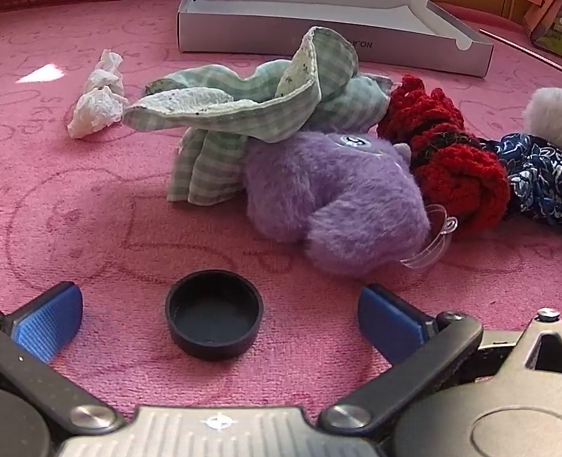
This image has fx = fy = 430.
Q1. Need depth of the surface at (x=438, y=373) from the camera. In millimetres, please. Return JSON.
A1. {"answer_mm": 79}

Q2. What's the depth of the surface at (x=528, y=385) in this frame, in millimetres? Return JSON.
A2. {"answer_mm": 67}

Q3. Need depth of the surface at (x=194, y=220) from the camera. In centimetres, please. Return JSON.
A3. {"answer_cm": 19.0}

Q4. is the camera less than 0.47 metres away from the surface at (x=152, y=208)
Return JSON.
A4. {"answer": true}

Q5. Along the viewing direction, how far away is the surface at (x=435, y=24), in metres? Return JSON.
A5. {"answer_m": 0.466}

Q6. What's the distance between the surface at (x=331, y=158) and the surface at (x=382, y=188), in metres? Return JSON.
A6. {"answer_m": 0.024}

